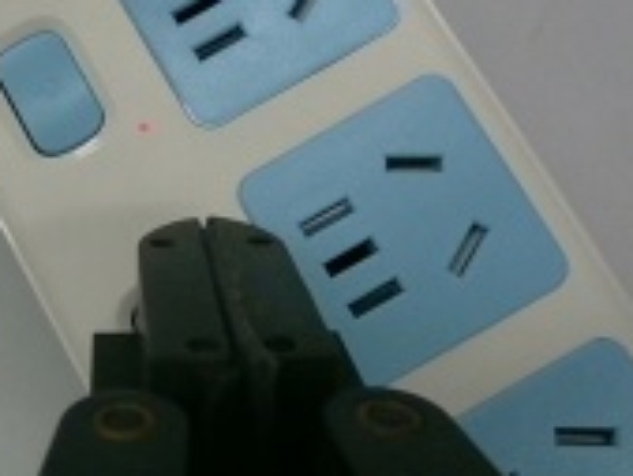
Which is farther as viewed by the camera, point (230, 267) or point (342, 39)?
point (342, 39)

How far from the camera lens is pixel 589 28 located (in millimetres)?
158

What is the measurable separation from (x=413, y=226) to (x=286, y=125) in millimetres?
22

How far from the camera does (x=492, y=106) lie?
0.122m

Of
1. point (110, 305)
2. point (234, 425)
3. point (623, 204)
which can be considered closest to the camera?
point (234, 425)

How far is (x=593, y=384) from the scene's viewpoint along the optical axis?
11.8 centimetres

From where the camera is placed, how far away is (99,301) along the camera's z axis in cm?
11.0

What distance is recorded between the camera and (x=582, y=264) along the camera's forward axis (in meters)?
0.120

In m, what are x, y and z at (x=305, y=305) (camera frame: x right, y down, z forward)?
(-0.001, 0.007, 0.083)

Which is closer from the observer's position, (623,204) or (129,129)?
(129,129)

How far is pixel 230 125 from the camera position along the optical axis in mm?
115

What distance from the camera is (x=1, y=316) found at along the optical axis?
13.5cm

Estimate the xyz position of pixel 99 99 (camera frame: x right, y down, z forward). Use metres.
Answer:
(-0.031, -0.020, 0.114)

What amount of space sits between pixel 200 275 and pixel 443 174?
0.045 meters

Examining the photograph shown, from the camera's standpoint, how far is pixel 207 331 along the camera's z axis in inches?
3.10

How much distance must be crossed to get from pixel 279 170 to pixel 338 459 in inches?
2.15

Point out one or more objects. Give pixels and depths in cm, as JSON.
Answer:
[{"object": "small blue rocker switch", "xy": [43, 88], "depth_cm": 11.3}]
